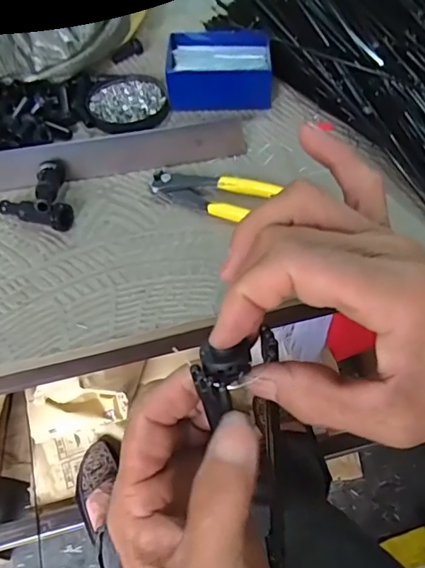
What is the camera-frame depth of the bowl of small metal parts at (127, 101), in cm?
53.3
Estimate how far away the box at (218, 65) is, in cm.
53.4
